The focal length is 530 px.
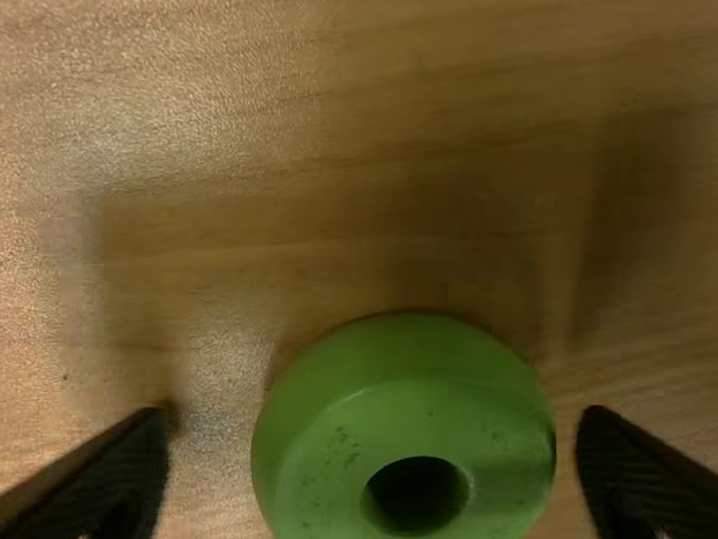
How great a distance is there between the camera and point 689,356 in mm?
105

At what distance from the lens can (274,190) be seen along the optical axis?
0.271 ft

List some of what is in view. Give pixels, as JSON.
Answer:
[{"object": "light green ring", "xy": [403, 402]}]

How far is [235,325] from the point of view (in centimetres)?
9.2

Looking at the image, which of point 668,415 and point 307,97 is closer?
point 307,97

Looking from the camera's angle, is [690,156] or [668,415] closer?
[690,156]

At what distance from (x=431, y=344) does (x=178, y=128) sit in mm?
51

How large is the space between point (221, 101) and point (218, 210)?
1.7cm

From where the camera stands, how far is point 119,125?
0.076 metres

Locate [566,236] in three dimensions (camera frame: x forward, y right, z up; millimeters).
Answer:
(91, 36, 6)

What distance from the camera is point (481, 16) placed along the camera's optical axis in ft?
0.244

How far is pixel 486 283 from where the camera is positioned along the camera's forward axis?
93 millimetres

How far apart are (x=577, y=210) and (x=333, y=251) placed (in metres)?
0.042

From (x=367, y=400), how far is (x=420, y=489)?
0.096 feet

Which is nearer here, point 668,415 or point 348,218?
point 348,218

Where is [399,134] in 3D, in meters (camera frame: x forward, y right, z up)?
(0.081, 0.006, 0.021)

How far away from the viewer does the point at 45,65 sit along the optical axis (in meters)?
0.072

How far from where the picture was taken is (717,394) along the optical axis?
0.363 feet
